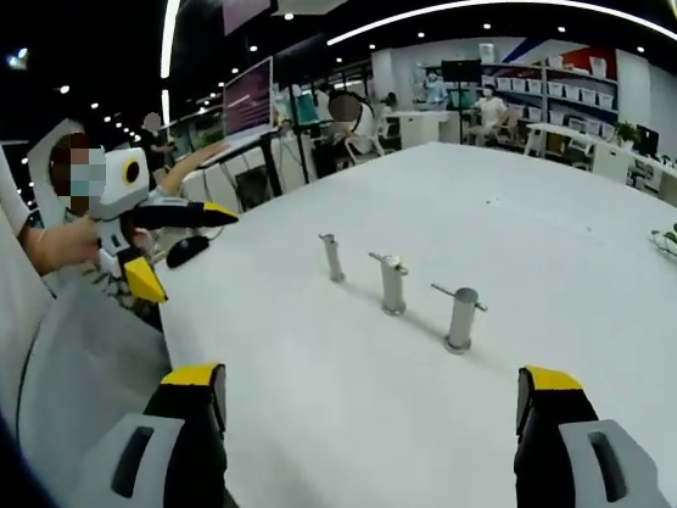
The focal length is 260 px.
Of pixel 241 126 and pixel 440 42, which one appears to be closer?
pixel 241 126

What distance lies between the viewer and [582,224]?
322 millimetres

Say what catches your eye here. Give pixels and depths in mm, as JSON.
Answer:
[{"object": "pins", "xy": [390, 284], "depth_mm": 245}]

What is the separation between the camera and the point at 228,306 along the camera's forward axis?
32.4 cm

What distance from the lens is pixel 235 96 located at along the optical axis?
2.487 feet

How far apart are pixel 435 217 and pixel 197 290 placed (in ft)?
1.384

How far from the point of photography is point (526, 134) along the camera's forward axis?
3496 mm

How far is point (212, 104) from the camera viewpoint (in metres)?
4.243

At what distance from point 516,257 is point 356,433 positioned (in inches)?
11.80

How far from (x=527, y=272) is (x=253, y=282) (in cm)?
38.0

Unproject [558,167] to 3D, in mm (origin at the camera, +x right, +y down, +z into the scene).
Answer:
(767, -316, 627)

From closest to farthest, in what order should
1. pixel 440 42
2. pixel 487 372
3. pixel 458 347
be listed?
1. pixel 487 372
2. pixel 458 347
3. pixel 440 42

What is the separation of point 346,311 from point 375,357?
0.072 metres

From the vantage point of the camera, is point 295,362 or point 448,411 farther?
point 295,362

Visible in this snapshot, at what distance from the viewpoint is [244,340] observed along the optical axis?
0.879 ft

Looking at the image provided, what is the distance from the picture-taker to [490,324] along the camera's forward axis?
220 millimetres

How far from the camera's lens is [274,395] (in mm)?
204

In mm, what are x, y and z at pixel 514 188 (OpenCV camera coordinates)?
(416, -161, 498)
